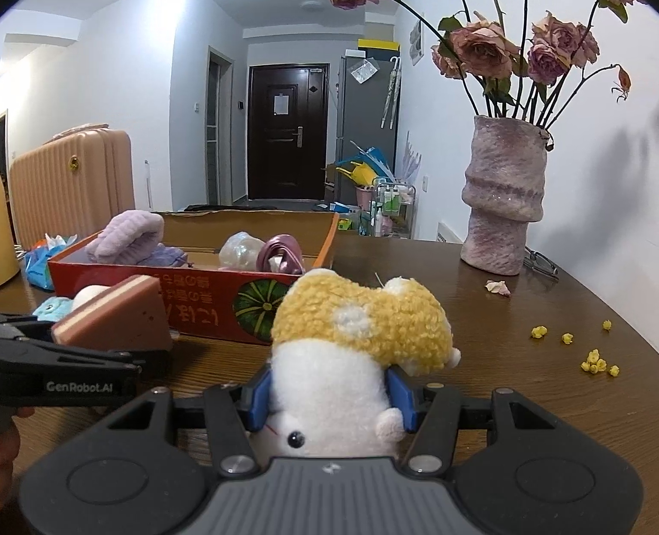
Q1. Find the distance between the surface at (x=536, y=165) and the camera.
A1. about 0.379 m

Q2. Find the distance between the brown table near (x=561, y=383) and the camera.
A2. about 0.224 m

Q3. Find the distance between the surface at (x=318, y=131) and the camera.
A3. about 4.410 m

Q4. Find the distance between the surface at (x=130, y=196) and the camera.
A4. about 0.571 m

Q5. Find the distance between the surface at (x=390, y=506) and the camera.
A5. about 0.041 m

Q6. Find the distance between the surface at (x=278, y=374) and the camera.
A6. about 0.122 m

